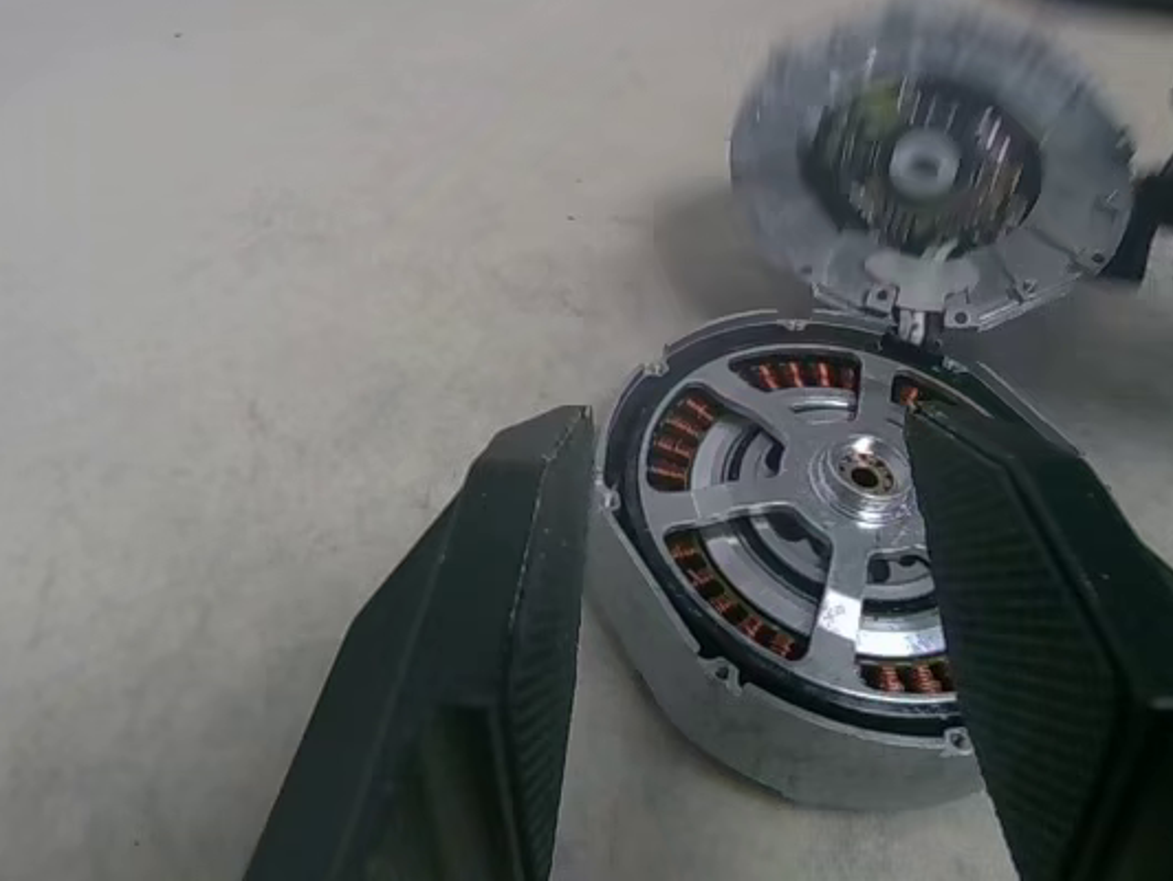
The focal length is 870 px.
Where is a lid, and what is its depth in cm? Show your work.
Pixel: (929, 164)
Edges: (762, 247), (1090, 92)
Apparent size = √((1090 - 762)² + (247 - 92)²) = 363 px
Actual size ≈ 8.1 cm
Depth = focal length × actual size / apparent size = 870 × 8.1 / 363 = 19.4 cm
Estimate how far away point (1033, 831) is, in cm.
7.0
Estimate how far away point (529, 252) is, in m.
0.236
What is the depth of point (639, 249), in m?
0.243
